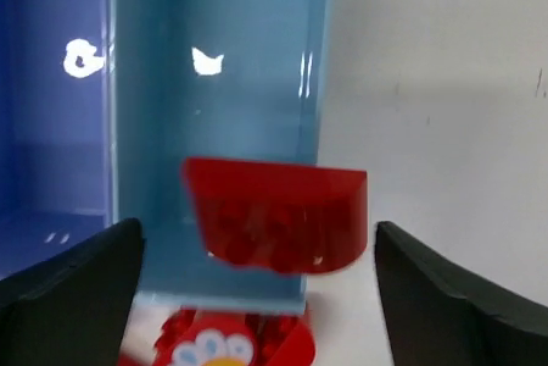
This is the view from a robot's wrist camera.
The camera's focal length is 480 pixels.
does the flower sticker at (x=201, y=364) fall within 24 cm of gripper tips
yep
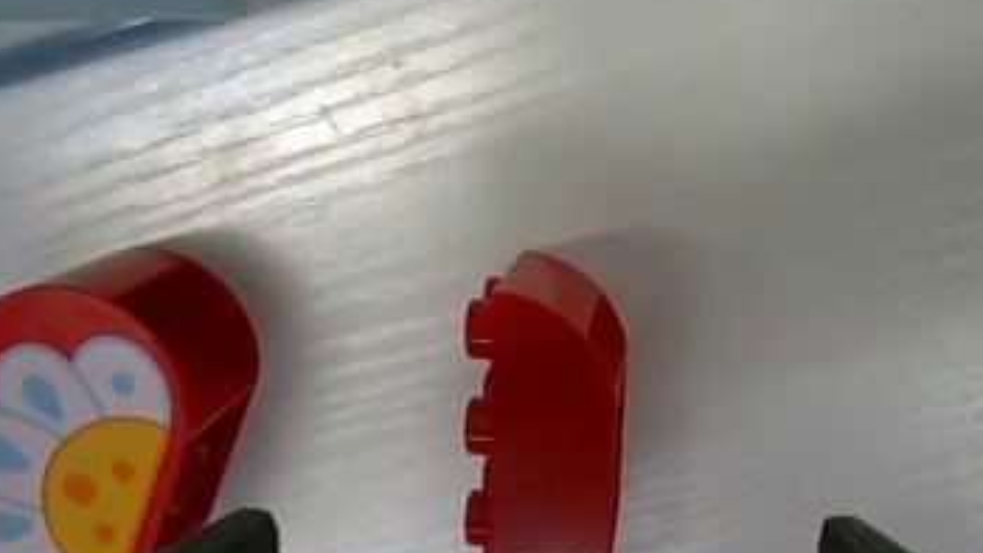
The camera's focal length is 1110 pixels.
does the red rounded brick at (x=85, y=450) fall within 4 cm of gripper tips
nope
